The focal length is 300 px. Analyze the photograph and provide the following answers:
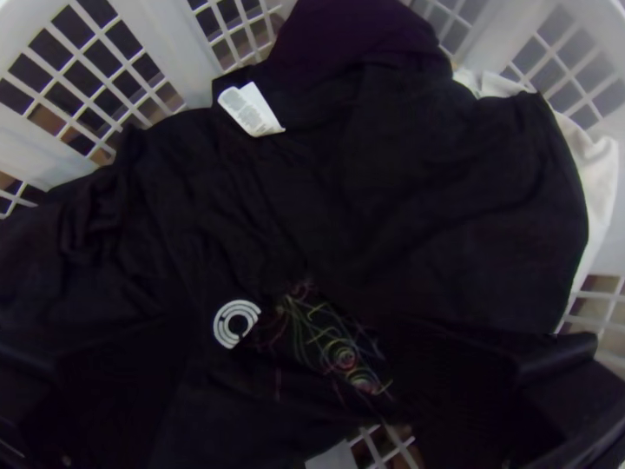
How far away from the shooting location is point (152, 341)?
0.070 metres

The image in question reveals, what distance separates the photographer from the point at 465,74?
0.203m

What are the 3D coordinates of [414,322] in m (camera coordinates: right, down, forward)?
(0.031, 0.026, 0.083)

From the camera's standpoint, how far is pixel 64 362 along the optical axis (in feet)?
0.121

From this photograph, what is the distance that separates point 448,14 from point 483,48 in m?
0.041

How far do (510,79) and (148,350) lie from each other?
0.949ft

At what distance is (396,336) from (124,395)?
8.3cm

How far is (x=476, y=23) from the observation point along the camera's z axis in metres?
0.170

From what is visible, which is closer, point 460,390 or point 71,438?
point 71,438

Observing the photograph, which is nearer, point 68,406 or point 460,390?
point 68,406

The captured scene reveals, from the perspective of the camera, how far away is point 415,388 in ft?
0.260

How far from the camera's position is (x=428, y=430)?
6.9cm

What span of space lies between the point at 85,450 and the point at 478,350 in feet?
0.283

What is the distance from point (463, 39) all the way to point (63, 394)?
30.8 cm

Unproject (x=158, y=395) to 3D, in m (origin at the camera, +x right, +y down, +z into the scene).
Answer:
(-0.044, 0.047, 0.069)

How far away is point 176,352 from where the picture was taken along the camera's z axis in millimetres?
84

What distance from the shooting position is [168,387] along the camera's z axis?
7.5 centimetres

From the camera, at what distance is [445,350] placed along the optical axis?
0.223 feet

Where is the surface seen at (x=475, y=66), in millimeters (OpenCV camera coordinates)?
(145, -145, 203)
